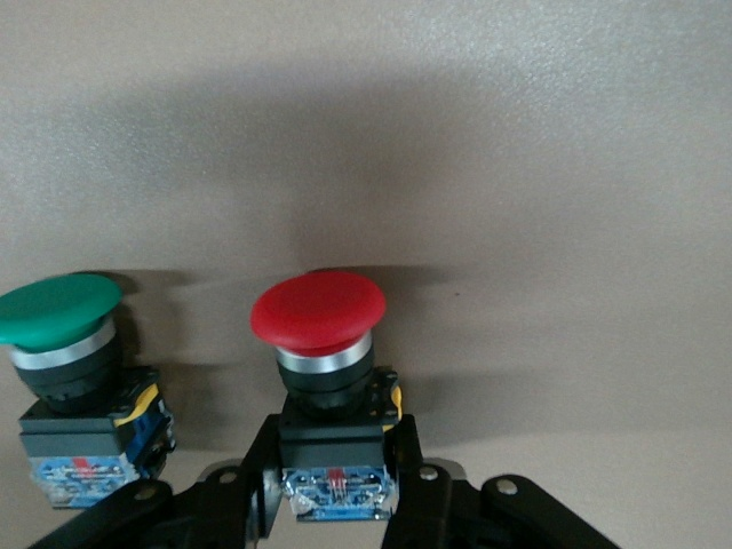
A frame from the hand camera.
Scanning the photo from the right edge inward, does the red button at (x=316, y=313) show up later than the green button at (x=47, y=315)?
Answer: No.
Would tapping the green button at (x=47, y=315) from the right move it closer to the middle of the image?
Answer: No.
